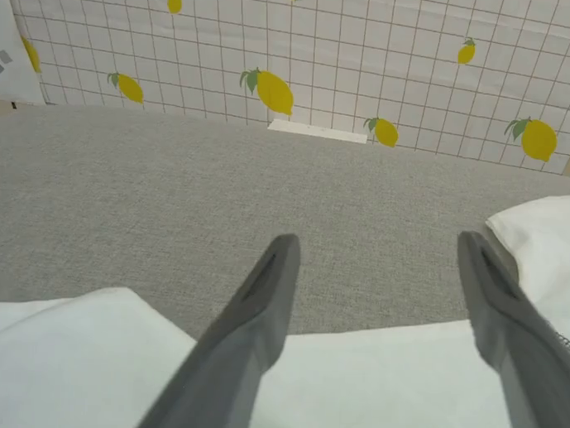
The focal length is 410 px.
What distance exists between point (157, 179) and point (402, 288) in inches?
7.86

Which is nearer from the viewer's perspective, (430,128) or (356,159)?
(356,159)

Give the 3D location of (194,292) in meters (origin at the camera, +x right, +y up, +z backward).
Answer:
(-0.047, -0.042, -0.229)

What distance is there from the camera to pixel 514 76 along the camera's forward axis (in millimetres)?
738

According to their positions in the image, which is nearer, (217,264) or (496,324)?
(496,324)

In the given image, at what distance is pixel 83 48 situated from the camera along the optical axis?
0.981m

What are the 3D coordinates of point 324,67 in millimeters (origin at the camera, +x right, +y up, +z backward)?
(83, 307, -847)

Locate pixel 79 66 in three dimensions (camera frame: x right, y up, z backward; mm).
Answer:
(-459, 336, -1012)

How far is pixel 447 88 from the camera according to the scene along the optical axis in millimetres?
791

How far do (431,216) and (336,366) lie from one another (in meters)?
0.145

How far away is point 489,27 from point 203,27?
22.57 inches

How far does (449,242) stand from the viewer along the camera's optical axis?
0.852ft

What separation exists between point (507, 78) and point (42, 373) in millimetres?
850

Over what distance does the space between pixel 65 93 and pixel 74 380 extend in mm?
1043

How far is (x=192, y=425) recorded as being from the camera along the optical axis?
64 millimetres

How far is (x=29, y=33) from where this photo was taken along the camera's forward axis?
0.995 meters

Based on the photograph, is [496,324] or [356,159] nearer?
[496,324]

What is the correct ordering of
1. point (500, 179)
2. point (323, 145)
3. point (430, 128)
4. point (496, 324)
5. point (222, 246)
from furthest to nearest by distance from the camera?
1. point (430, 128)
2. point (323, 145)
3. point (500, 179)
4. point (222, 246)
5. point (496, 324)

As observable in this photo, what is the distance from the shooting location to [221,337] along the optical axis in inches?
3.10

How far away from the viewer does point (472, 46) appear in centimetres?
73.5

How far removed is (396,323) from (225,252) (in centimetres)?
11.0

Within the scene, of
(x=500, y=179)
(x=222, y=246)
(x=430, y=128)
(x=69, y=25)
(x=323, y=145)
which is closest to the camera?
(x=222, y=246)

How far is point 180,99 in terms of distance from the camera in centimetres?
98.8
